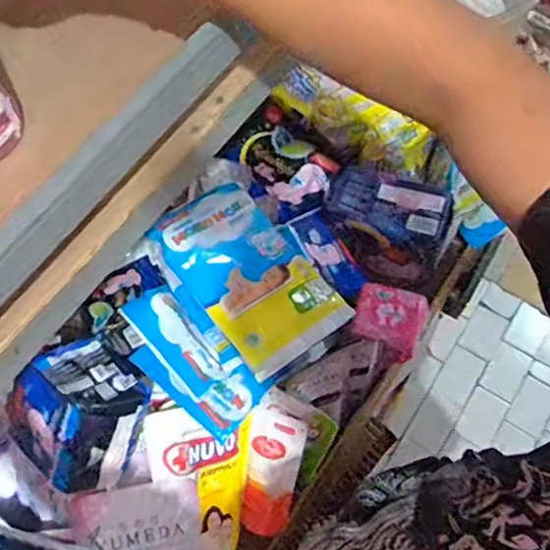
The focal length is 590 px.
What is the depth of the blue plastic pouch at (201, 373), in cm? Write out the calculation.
Edge pixels: (127, 302), (248, 415)
Actual span ≈ 18.3 cm
Apparent span = √((248 − 127)² + (415 − 302)²) = 166 px
Depth = focal length × actual span ÷ apparent span = 590 × 18.3 ÷ 166 = 65.0 cm
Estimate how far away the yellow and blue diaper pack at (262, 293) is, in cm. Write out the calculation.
Edge pixels: (184, 204), (303, 354)
Actual span ≈ 21.9 cm
Apparent span = √((303 − 184)² + (354 − 204)²) = 191 px
Depth = focal length × actual span ÷ apparent span = 590 × 21.9 ÷ 191 = 67.6 cm
